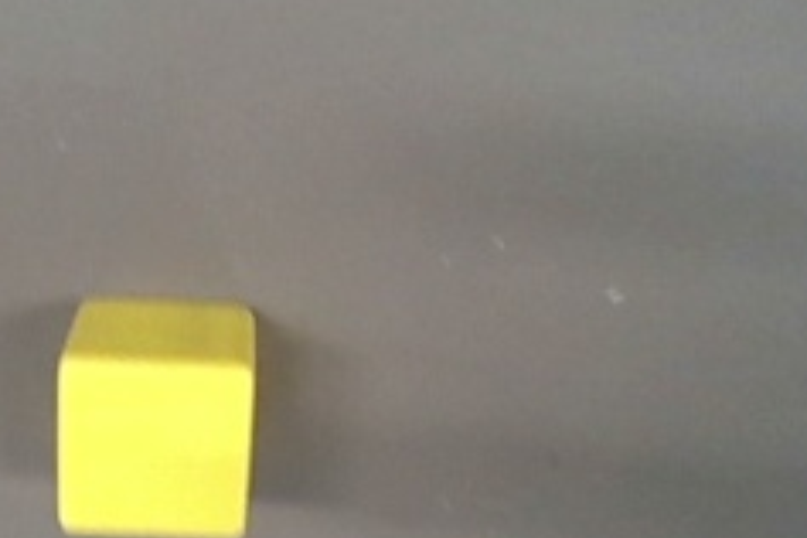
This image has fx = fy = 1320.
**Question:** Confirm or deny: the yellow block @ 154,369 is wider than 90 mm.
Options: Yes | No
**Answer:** No

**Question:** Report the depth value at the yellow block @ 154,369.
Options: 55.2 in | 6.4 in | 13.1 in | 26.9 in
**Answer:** 13.1 in

